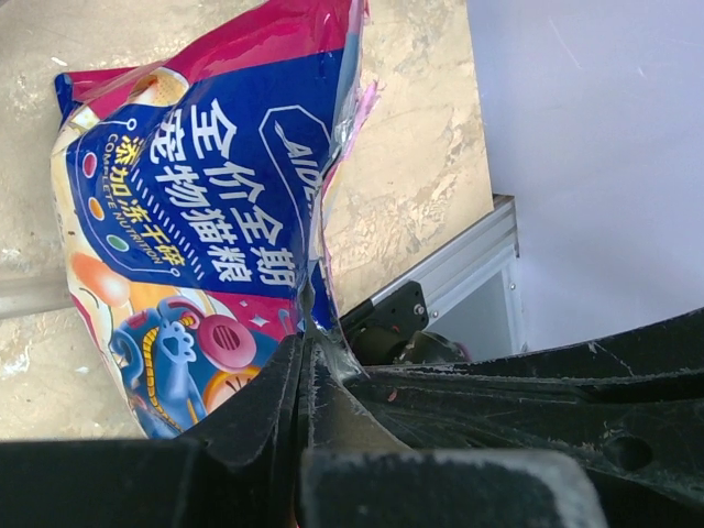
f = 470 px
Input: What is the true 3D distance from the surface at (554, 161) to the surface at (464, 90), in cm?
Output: Around 14.2 centimeters.
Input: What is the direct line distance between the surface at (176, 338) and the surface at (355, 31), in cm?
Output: Around 17.0 centimeters.
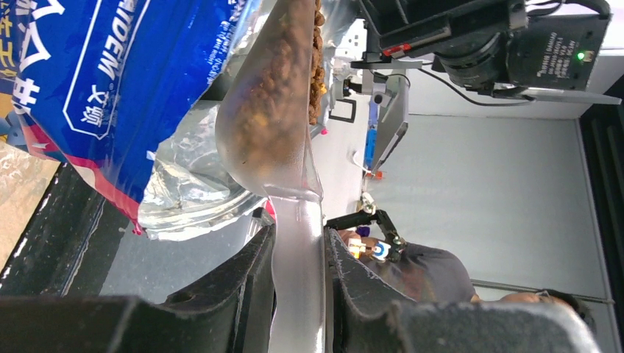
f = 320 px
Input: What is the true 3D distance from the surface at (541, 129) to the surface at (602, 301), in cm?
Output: Around 156.0 centimeters.
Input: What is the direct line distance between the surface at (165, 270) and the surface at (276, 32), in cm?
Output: Around 47.9 centimeters.
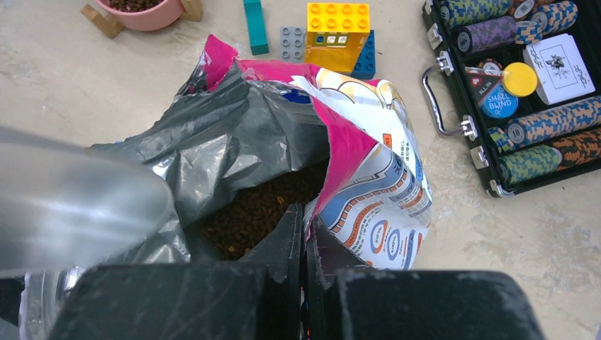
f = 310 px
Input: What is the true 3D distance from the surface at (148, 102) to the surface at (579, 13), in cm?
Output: Around 62.5 centimeters.
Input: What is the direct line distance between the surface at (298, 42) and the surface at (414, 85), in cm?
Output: Around 17.9 centimeters.
